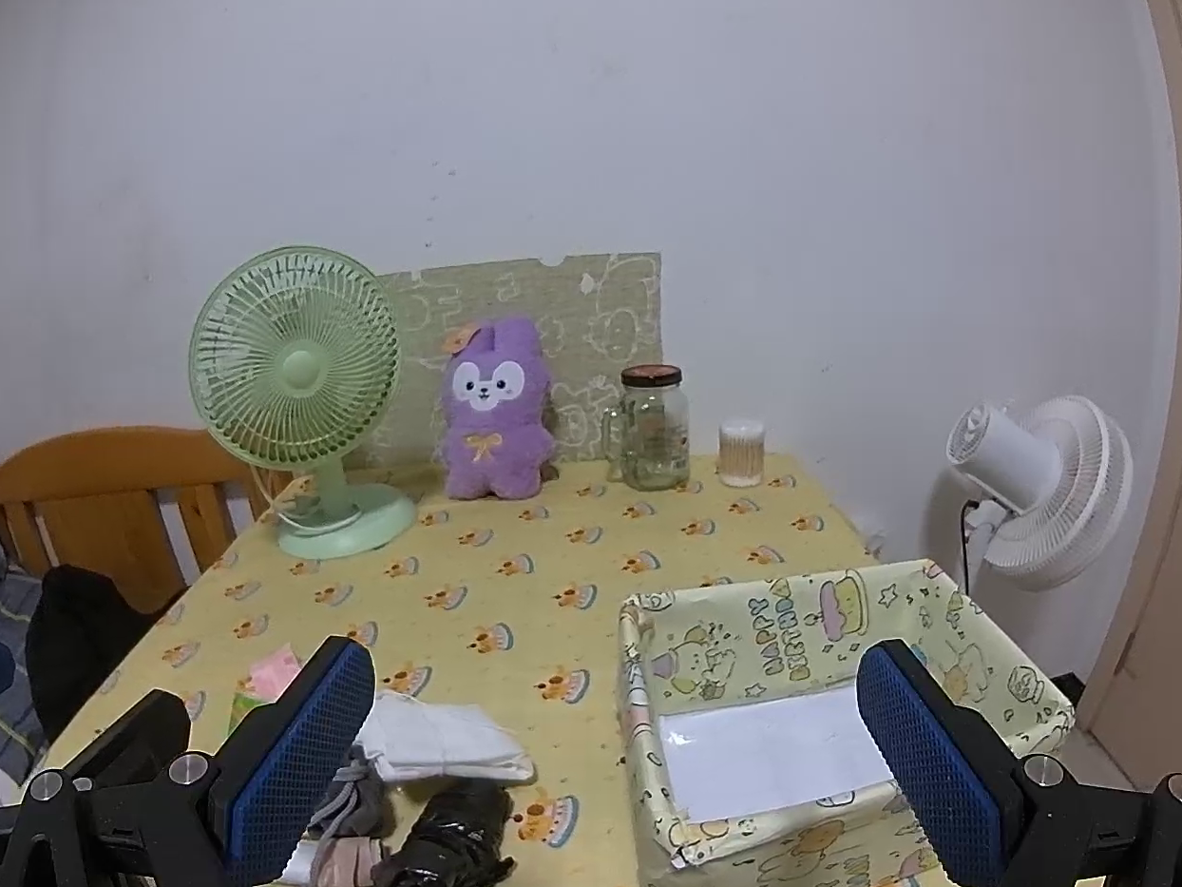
If the white fan located at <1054, 466> tows the green fan located at <294, 341> behind it, which way is the pair heading in the image, left or right?
Options: right | left
right
Which way would you flick the cartoon-printed soft pack located at <494, 449>, right or left from the camera's view, to widen its gap to the white fan located at <1054, 466>?
Options: right | left
left
If the green fan located at <294, 341> is ranked as more distant from the camera than the cartoon-printed soft pack located at <494, 449>, is that ranking wrong or correct?
Options: correct | wrong
wrong
With x increasing toward the image's left edge, which of the green fan located at <294, 341> or the cartoon-printed soft pack located at <494, 449> has the larger x?
Options: the green fan | the cartoon-printed soft pack
the green fan
